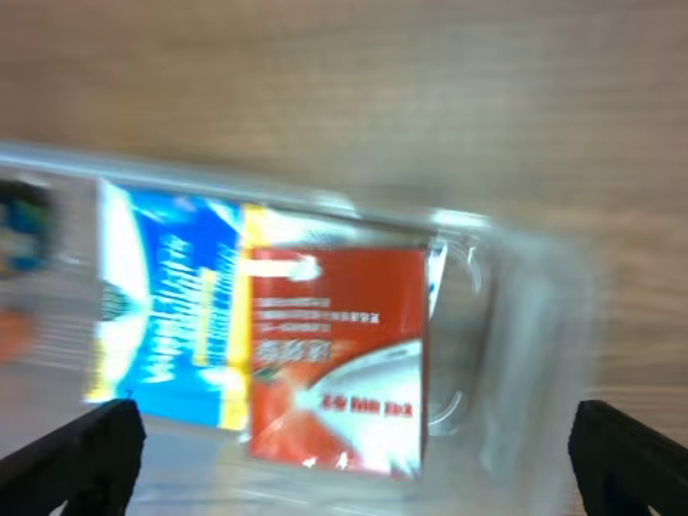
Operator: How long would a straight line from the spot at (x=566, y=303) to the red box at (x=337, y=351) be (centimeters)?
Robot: 13.4 cm
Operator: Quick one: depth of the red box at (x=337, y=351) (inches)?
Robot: 7.0 in
